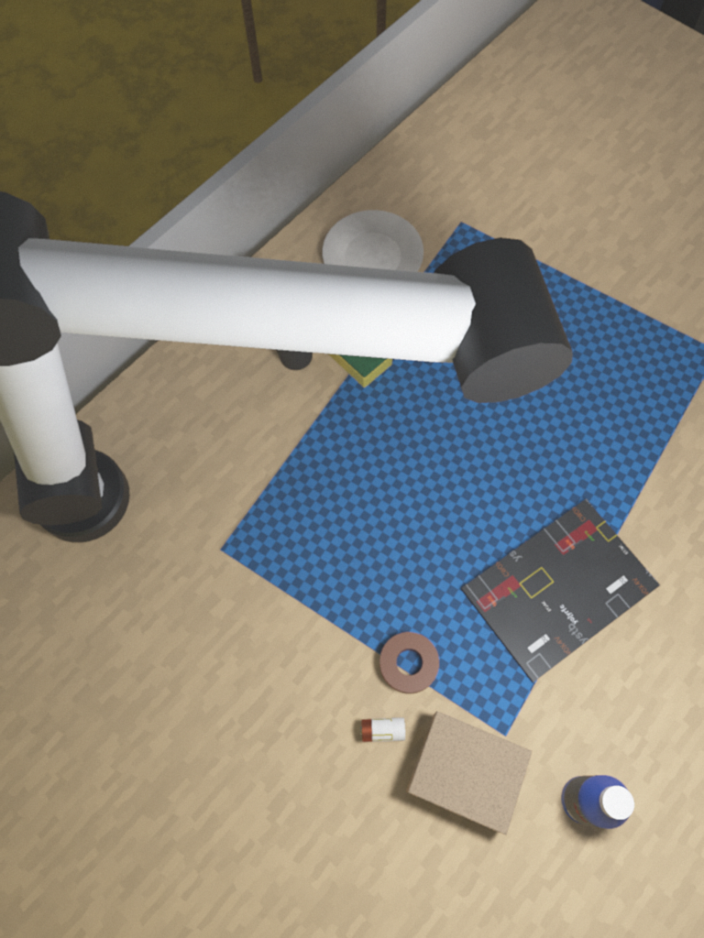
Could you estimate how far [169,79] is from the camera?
7.989 ft

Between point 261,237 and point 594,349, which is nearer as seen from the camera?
point 594,349

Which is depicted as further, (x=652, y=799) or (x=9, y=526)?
(x=9, y=526)

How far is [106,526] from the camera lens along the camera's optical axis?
1014 millimetres

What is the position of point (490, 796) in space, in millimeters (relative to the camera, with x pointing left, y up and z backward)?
(-151, -356, -861)

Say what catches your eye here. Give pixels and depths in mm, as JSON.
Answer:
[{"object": "bottle", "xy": [597, 801], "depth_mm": 803}]

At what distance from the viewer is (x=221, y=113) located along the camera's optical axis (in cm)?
238.1

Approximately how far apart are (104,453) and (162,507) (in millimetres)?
104

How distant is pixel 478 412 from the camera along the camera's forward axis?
1.09 meters

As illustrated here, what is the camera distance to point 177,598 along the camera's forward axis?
39.45 inches

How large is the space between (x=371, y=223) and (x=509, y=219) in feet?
0.69

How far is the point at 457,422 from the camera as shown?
108.4 cm

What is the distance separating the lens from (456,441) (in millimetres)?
1073

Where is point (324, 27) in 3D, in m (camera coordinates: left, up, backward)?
(0.088, 1.399, -2.507)

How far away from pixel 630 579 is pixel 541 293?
0.50 m

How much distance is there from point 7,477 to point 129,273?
0.57 meters

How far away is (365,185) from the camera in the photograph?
123.9 centimetres

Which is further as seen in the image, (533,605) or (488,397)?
(533,605)
